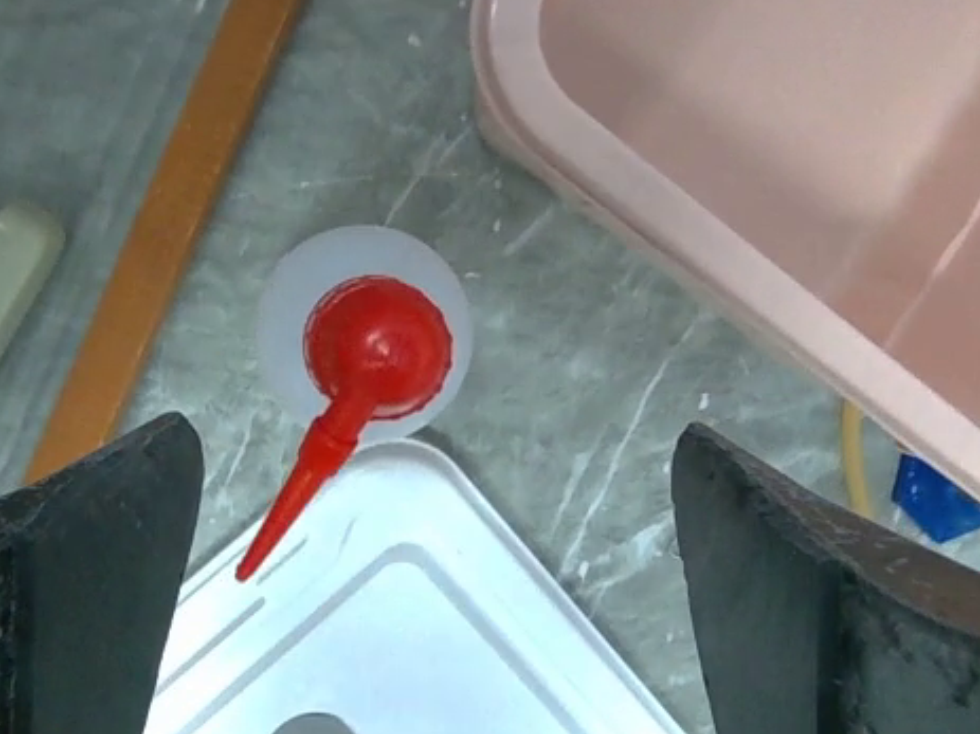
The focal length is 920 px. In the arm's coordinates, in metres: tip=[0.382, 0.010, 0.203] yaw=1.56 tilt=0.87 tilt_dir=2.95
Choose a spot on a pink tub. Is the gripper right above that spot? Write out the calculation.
Pink tub: at (945, 83)
Spot straight below the gripper: (397, 394)
Offset right in the image ≈ 0.244 m
Offset up in the image ≈ 0.110 m
Image right, in the arm's axes = (cos(yaw), sin(yaw)) = (cos(1.56), sin(1.56)) = (0.011, 1.000)
Image up, in the arm's axes = (-sin(yaw), cos(yaw)) = (-1.000, 0.011)
Move = offset right × image right + offset up × image up = 0.244 × (0.011, 1.000) + 0.110 × (-1.000, 0.011) = (-0.107, 0.245) m
Goal = tip + move = (0.382, 0.010) + (-0.107, 0.245) = (0.275, 0.255) m
Length of the move = √((-0.107)² + 0.245²) = 0.267 m
Lined up (within 0.02 m)? 0.267 ≥ 0.02, so no
